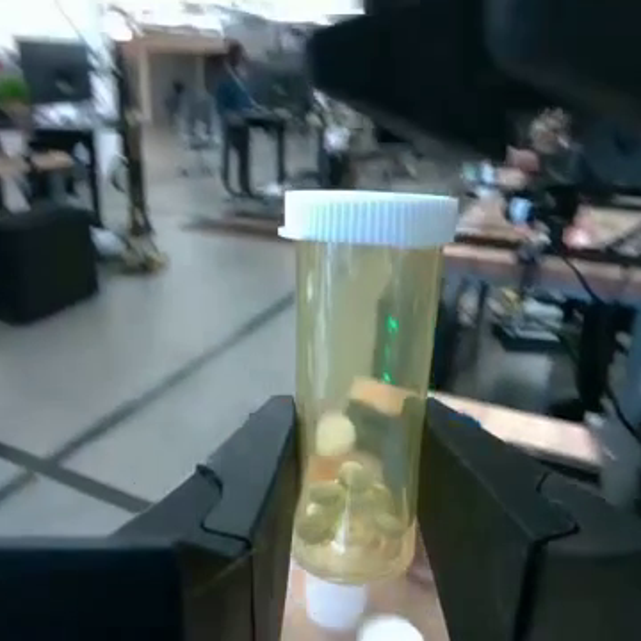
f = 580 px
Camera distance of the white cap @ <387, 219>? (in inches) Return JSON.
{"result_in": 3}
